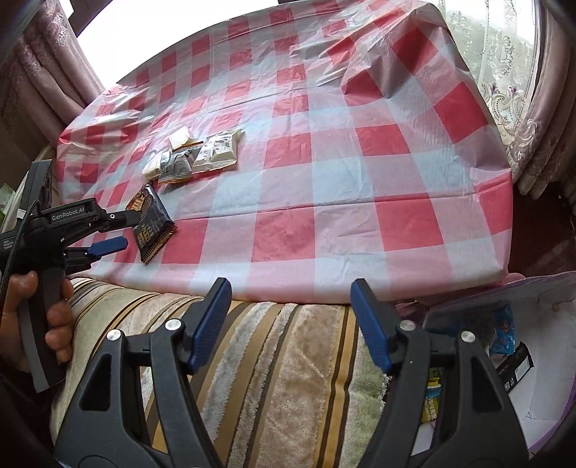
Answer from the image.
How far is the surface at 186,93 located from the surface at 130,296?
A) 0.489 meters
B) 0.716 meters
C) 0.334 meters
A)

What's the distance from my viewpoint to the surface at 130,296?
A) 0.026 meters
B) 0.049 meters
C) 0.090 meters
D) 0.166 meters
D)

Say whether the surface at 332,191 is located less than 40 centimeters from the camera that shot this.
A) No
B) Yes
B)

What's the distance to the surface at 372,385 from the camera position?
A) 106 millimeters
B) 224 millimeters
A)

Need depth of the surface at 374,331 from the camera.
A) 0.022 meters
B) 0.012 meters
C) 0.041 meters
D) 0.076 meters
D)

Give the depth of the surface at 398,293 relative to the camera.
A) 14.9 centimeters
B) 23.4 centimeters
A)

